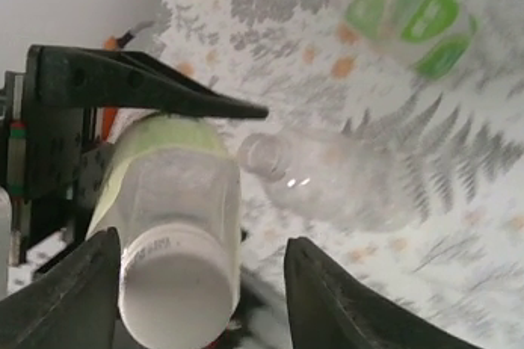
Question: In the wrist camera image, which vertical direction is the white cap at (175,290) from the green-labelled bottle at (409,14)? Reply with down or up.
Answer: down

Question: Say right or left: where is the green-labelled bottle at (409,14) relative to the gripper jaws in the photo?
Answer: right

Question: Which horizontal direction does the green-labelled bottle at (409,14) take toward the white cap at (175,290) in this image, right or left?
Answer: left

Question: Which is it for the green-labelled bottle at (409,14) to reach the white cap at (175,290): farther from the camera, or closer to it?
Answer: closer

